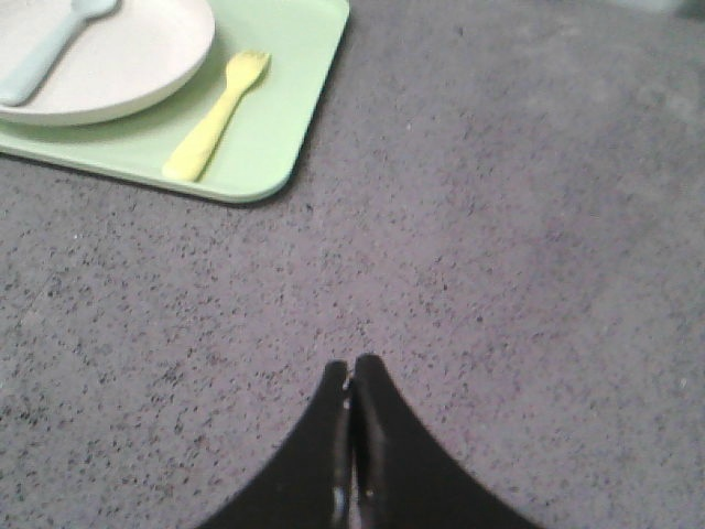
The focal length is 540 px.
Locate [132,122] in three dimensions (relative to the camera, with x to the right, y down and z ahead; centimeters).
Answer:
(-14.8, -8.8, 37.3)

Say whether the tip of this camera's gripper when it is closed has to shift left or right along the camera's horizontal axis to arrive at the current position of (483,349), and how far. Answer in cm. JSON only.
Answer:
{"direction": "right", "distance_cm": 7.0}

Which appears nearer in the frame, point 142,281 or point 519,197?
point 142,281

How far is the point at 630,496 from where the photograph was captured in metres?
0.255

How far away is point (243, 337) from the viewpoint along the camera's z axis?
0.927ft

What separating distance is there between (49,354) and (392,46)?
0.360 meters

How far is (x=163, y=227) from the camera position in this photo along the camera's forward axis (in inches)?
12.69

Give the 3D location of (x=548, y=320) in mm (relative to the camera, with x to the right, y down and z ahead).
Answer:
(114, 39, 312)

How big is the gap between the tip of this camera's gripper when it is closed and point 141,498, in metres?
0.162

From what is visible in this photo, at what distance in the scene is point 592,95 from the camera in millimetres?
465

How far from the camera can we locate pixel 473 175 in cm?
38.3

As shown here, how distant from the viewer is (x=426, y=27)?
0.503m

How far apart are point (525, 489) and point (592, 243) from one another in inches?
6.80

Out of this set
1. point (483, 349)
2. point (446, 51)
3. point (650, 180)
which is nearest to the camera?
point (483, 349)

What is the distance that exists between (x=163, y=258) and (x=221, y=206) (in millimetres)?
50

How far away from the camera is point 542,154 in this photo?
406 millimetres

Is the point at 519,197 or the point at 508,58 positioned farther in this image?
the point at 508,58

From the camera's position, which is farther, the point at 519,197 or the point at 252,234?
the point at 519,197

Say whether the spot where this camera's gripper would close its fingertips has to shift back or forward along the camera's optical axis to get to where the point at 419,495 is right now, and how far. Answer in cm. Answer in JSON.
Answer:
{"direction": "back", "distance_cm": 5.0}

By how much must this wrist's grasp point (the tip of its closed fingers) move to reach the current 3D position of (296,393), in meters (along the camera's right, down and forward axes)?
(-0.029, 0.038, 0.150)

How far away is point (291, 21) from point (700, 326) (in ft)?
1.271

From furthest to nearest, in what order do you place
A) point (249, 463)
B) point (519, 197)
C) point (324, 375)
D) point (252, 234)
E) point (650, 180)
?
point (650, 180) > point (519, 197) > point (252, 234) > point (249, 463) > point (324, 375)

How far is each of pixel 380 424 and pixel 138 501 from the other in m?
0.189

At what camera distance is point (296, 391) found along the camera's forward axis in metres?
0.267

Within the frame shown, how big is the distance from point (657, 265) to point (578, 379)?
0.112 meters

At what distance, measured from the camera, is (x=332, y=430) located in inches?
3.31

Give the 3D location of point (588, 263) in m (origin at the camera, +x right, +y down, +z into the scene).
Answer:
(0.151, 0.008, 0.343)
